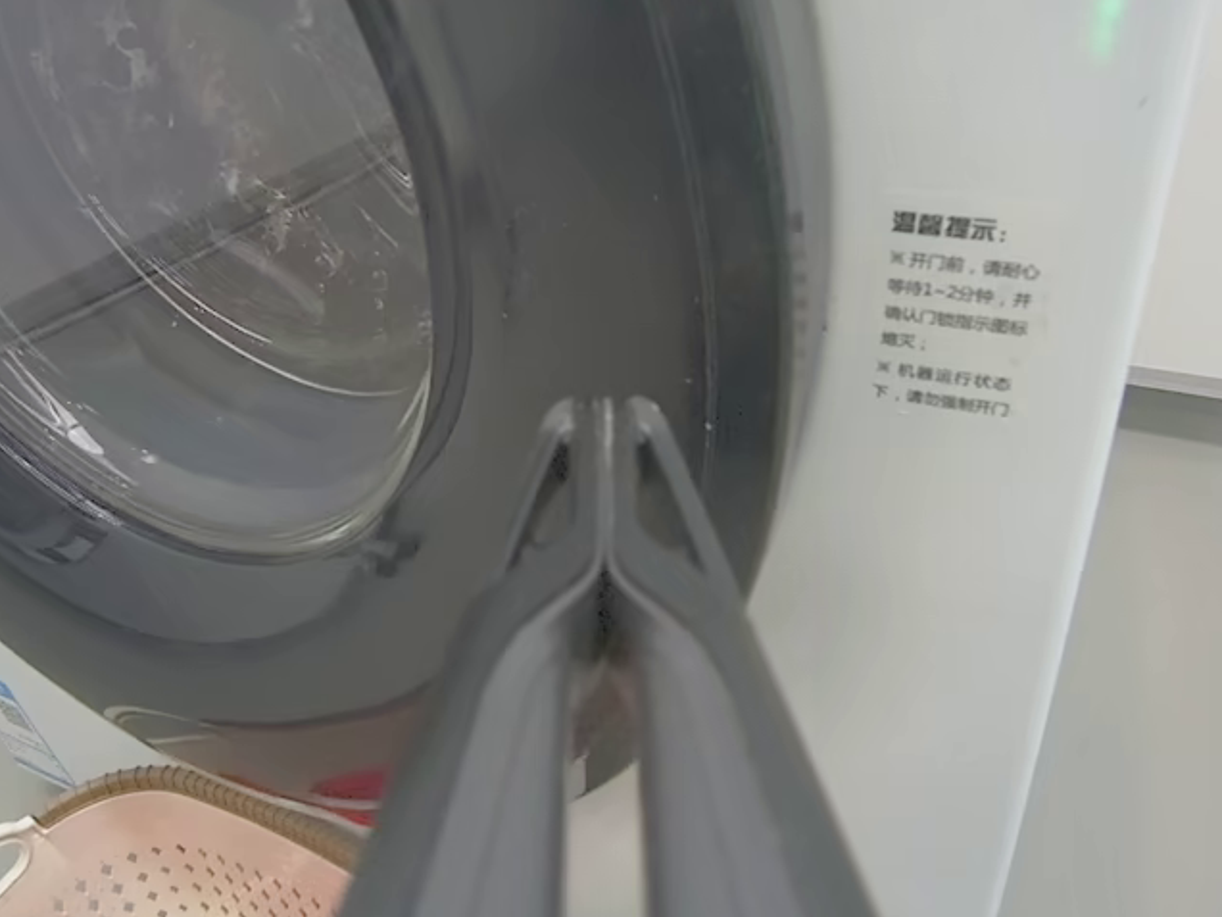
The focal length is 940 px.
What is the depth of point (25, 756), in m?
0.603
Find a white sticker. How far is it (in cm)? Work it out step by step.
Position in the image: (963, 266)
Endpoints: (877, 302), (1044, 323)
Size in the image = √((1044 − 877)² + (323 − 302)²) = 168 px
Actual size ≈ 3.4 cm
Depth = focal length × actual size ÷ size in the image = 940 × 3.4 ÷ 168 = 19.0 cm
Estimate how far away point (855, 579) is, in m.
0.247
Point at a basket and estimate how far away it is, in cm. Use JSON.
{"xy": [170, 862], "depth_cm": 48.8}
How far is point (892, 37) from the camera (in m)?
0.179
